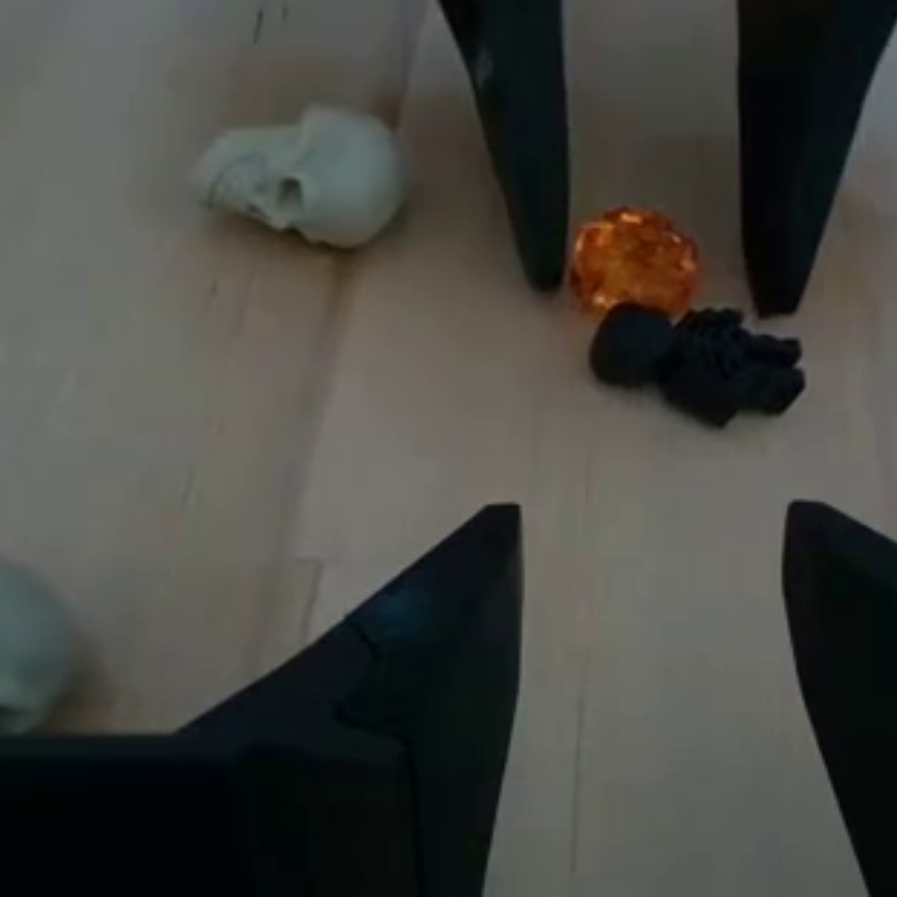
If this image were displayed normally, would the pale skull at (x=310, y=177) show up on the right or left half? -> left
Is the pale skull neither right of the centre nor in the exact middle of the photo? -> yes
